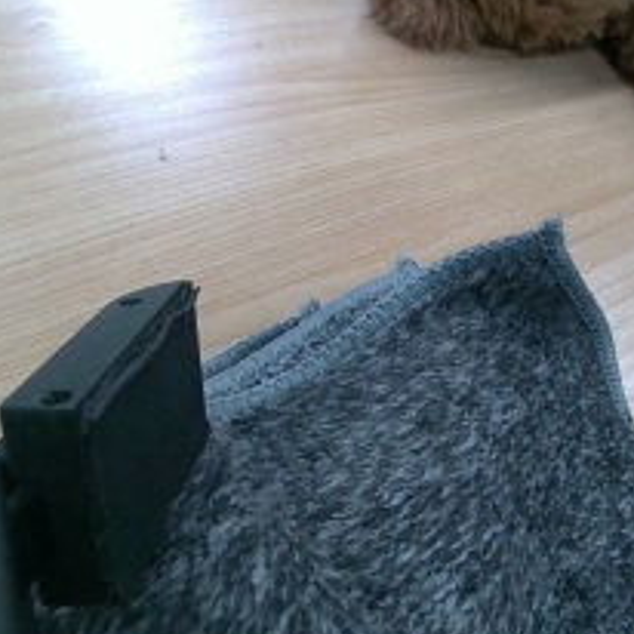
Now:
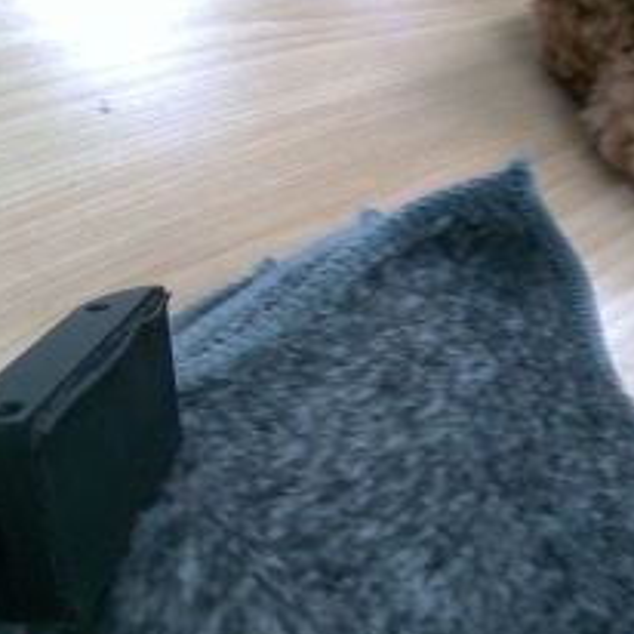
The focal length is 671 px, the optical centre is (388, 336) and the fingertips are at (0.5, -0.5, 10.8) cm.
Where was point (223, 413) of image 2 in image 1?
[273, 441]
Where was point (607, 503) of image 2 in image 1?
[624, 542]
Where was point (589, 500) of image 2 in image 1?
[607, 538]
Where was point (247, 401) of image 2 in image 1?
[295, 432]
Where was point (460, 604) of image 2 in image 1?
[489, 627]
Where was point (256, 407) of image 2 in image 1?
[304, 438]
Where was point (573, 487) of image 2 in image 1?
[593, 526]
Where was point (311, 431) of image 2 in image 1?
[354, 462]
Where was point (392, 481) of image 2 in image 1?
[429, 510]
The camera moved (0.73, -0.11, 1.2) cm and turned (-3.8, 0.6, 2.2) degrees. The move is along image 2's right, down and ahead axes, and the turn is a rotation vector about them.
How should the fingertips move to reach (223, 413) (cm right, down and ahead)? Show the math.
In image 1: (273, 441)
Lens distortion: small
With the camera's turn undone = (273, 441) rotated by (3.8, -0.6, -2.2) degrees = (270, 400)
Disparity in x = 270 - 223 = 47 px
Pixels from centre = 270 - 388 = -118 px
Depth = (focal length * move right - pixels from centre * move ahead) / disparity = (671 * 0.73 - (-118) * 1.2) / 47 = (489.83 - (-141.6)) / 47 = 631.43 / 47 = 13.4 cm
Right of the camera = (x - centre x) * depth / focal length = (223 - 388) * 13.4 / 671 = -3.3 cm
Down from the camera = (y - centre y) * depth / focal length = (413 - 336) * 13.4 / 671 = 1.5 cm
From the fingertips = (right, down, depth) - fingertips = (-3.3, 1.5, 13.4) - (0.5, -0.5, 10.8) = (-3.8, 2.0, 2.6) cm
Would the fingertips close on that exact spot? no
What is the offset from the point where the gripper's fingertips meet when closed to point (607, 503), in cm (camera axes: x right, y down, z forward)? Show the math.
In image 1: (624, 542)
Lens distortion: small
With the camera's turn undone = (624, 542) rotated by (3.8, -0.6, -2.2) degrees = (619, 485)
Disparity in y = 485 - 503 = -18 px
Pixels from centre = 485 - 336 = 149 px
Depth = (focal length * move down - pixels from centre * move ahead) / disparity = (671 * (-0.11) - 149 * 1.2) / (-18) = (-73.81 - 178.8) / (-18) = -252.61 / (-18) = 14.0 cm
Right of the camera = (x - centre x) * depth / focal length = (607 - 388) * 14.0 / 671 = 4.6 cm
Down from the camera = (y - centre y) * depth / focal length = (503 - 336) * 14.0 / 671 = 3.5 cm
From the fingertips = (right, down, depth) - fingertips = (4.6, 3.5, 14.0) - (0.5, -0.5, 10.8) = (4.1, 4.0, 3.2) cm
Would the fingertips close on that exact spot? no
